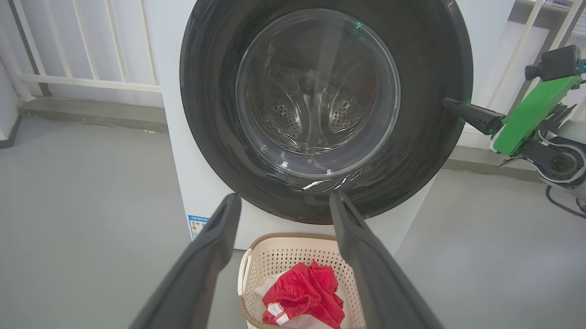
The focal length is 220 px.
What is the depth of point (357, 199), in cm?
46.4
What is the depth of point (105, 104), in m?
1.332
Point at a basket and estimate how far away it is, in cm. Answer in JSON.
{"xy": [279, 249], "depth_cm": 57.1}
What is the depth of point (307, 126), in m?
0.492
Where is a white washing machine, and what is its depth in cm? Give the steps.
Pixel: (308, 81)
Endpoints: (168, 126), (462, 126)
Apparent span = 462 − 168 = 294 px
True span ≈ 53.2 cm
Depth = focal length × true span / apparent span = 220 × 53.2 / 294 = 39.8 cm
